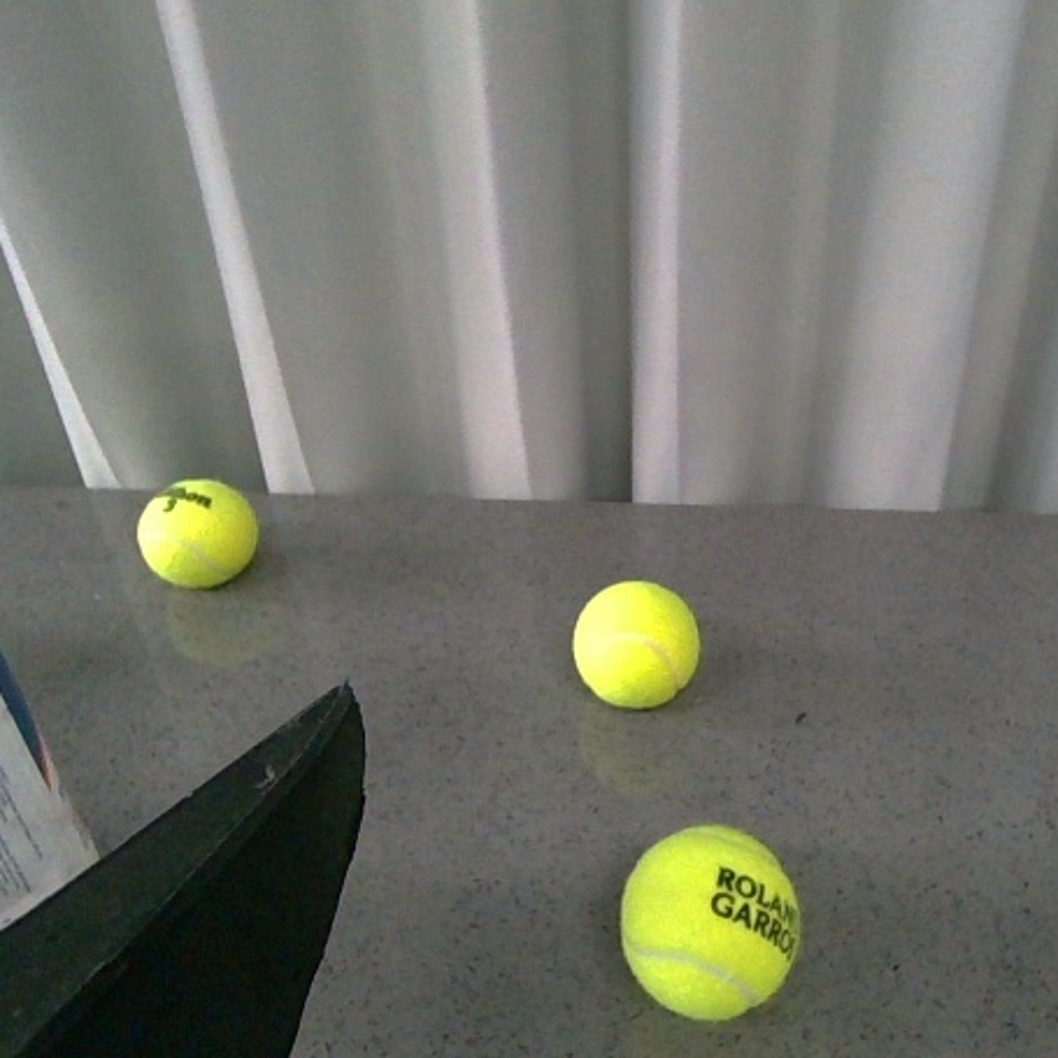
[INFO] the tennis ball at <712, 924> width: 6.6cm.
